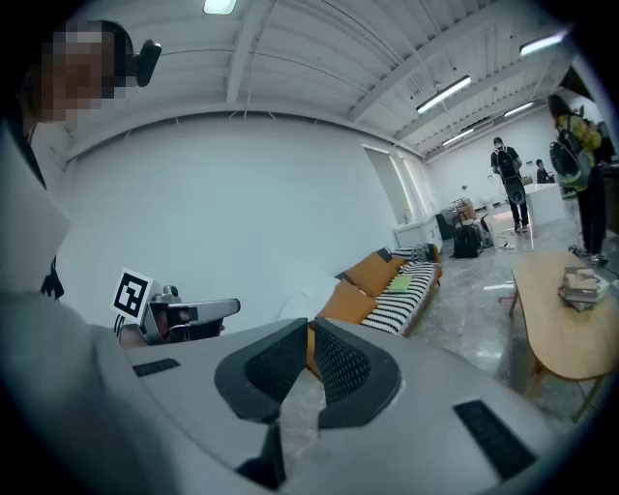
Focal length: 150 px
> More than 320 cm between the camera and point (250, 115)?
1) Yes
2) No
2
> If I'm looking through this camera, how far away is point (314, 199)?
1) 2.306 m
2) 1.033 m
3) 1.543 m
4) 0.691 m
3
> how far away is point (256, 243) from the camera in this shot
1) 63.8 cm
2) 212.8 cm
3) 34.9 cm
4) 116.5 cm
4
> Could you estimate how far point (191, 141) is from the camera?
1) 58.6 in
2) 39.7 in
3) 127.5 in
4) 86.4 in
2
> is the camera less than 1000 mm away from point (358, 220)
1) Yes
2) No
2
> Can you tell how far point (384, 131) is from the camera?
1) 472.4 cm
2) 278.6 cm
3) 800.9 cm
2
